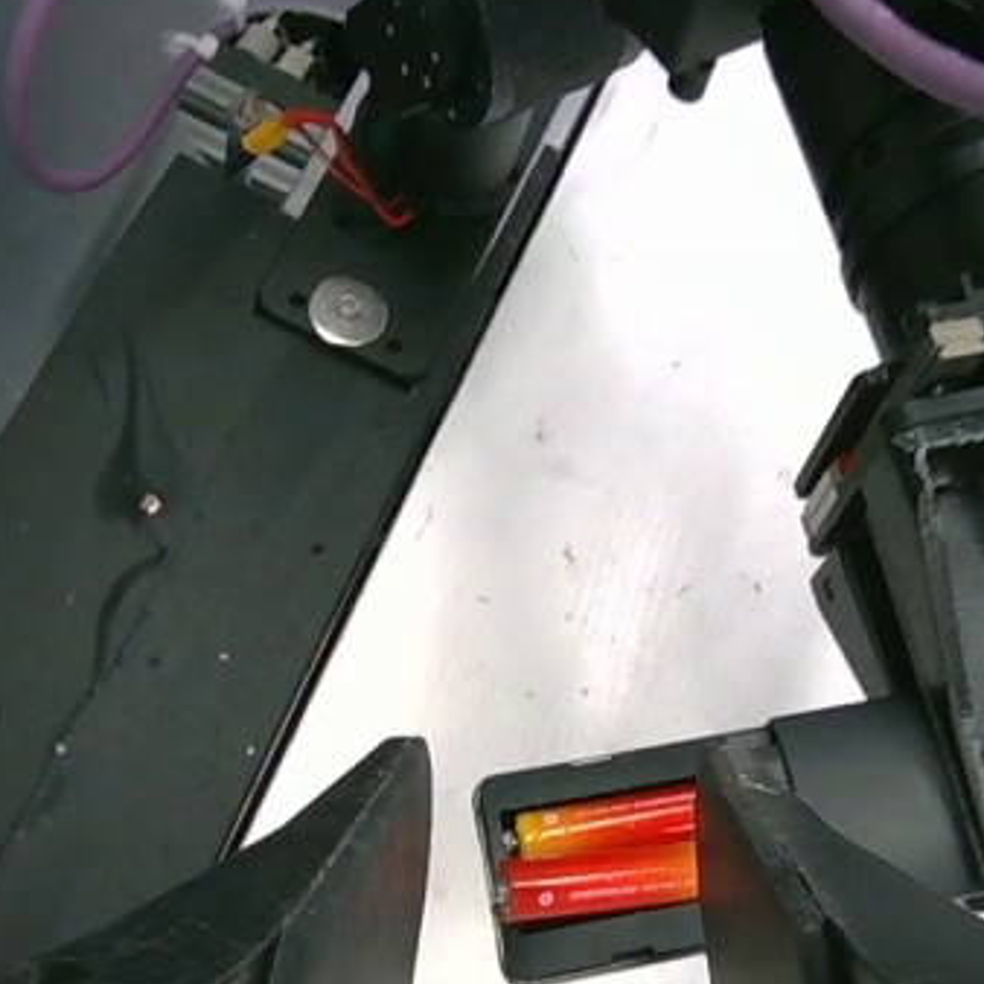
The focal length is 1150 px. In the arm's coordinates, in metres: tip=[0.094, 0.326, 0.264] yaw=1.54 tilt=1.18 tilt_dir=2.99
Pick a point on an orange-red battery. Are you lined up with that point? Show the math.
Orange-red battery: pixel (624, 880)
Spot straight below the gripper: (473, 827)
Error right in the picture ≈ 0.024 m
Error up in the picture ≈ -0.009 m
Picture right, in the arm's axes = (cos(yaw), sin(yaw)) = (cos(1.54), sin(1.54)) = (0.031, 1.000)
Picture up, in the arm's axes = (-sin(yaw), cos(yaw)) = (-1.000, 0.031)
Move = error right × picture right + error up × picture up = 0.024 × (0.031, 1.000) + (-0.009) × (-1.000, 0.031) = (0.010, 0.024) m
New position = tip + move = (0.094, 0.326) + (0.010, 0.024) = (0.104, 0.350) m
Length of the move = √(0.010² + 0.024²) = 0.026 m
Lined up (within 0.02 m)? 0.026 ≥ 0.02, so no
